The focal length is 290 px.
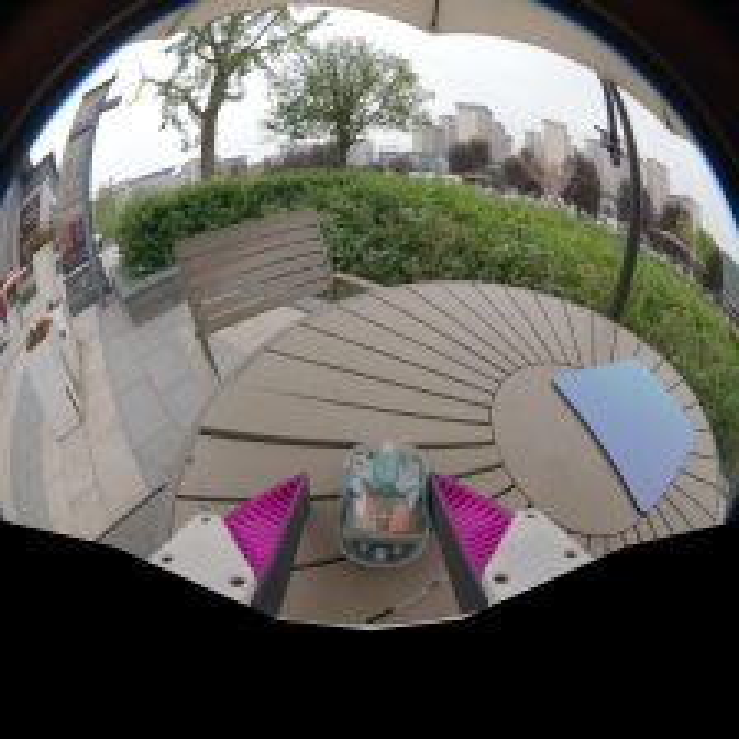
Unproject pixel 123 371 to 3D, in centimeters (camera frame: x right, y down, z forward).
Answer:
(-182.7, 2.0, 153.6)

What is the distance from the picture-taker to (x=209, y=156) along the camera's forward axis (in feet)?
9.430

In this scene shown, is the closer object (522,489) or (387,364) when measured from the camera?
(522,489)

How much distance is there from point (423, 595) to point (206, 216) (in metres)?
3.363

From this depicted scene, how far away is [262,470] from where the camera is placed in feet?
0.693

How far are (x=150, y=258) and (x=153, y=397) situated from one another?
174.4cm

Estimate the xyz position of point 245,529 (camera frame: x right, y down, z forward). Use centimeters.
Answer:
(-5.1, 6.6, 9.6)

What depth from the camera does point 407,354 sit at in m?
0.343

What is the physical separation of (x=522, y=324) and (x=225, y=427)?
43.4cm

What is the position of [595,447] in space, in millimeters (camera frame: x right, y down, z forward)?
(229, 80, 216)

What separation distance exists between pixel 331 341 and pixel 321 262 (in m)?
0.632

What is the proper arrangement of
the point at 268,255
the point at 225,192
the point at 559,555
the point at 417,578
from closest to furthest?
the point at 559,555
the point at 417,578
the point at 268,255
the point at 225,192

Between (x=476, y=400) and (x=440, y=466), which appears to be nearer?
(x=440, y=466)

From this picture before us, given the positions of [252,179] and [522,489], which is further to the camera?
[252,179]

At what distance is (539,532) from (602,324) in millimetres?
565

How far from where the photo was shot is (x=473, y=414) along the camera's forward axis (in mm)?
263

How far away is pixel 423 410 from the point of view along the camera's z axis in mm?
269

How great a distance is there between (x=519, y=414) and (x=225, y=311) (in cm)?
77.9

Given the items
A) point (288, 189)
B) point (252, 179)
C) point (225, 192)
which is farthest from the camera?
point (288, 189)

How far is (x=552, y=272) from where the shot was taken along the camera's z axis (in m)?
1.295

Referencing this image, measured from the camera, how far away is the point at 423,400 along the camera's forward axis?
0.279 metres

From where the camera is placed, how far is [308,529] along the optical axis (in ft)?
0.566

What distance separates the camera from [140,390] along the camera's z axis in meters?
1.391
